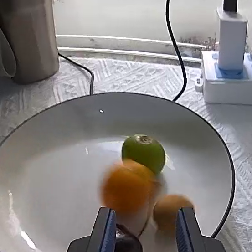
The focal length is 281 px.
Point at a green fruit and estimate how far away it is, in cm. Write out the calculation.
Pixel: (143, 152)
Endpoints: (124, 142), (165, 163)
Size in the image = √((165 − 124)² + (163 − 142)²) = 46 px
Real size ≈ 3.3 cm
Depth = focal length × real size ÷ size in the image = 281 × 3.3 ÷ 46 = 20.2 cm
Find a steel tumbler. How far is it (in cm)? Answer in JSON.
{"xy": [24, 17], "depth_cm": 26.9}
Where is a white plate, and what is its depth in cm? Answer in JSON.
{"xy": [58, 163], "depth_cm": 22.3}
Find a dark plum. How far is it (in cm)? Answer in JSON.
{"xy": [127, 247], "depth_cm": 14.4}
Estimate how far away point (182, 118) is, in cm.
22.8
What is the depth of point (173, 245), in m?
0.16
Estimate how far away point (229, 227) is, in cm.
17.9
